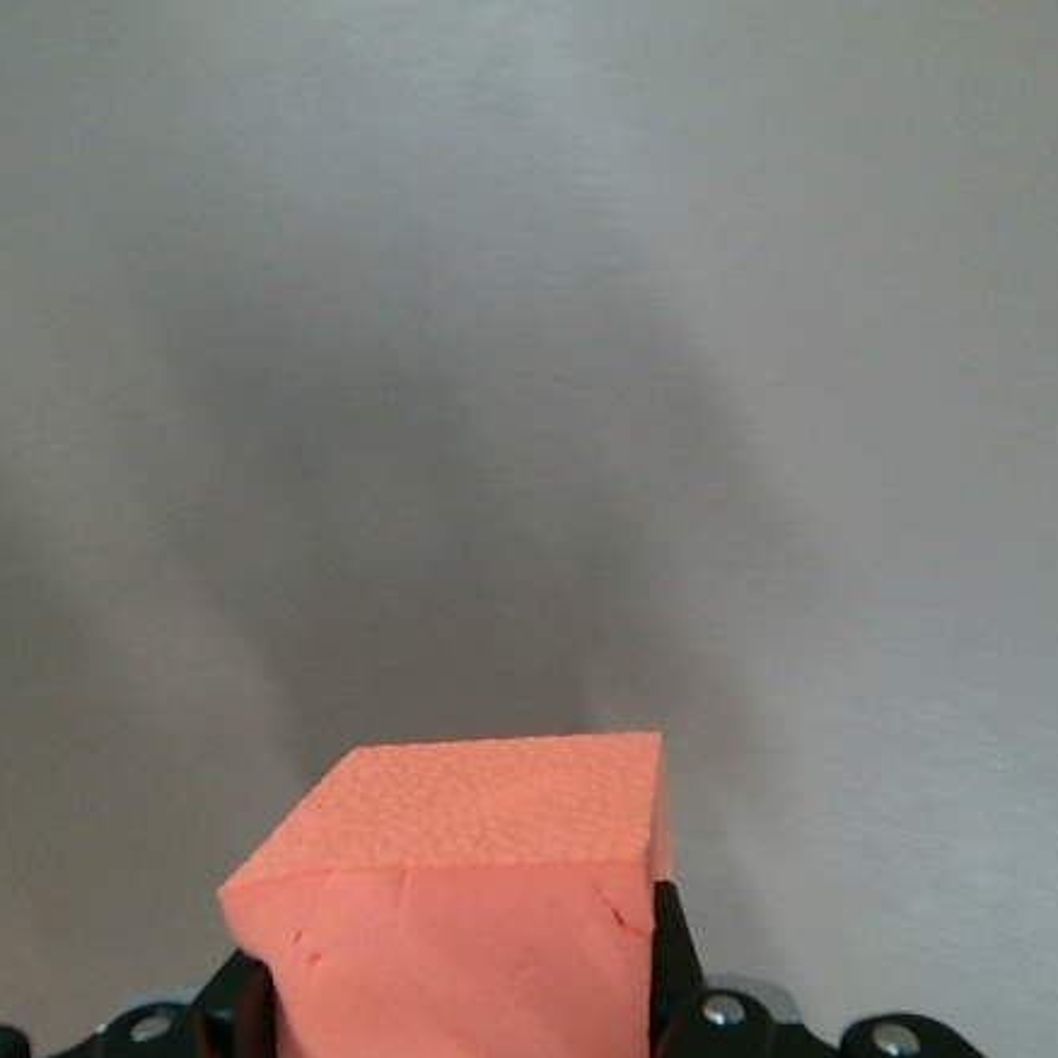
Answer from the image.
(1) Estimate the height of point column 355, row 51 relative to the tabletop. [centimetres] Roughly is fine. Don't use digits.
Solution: zero centimetres
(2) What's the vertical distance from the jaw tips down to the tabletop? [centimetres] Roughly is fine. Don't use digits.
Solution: seven centimetres
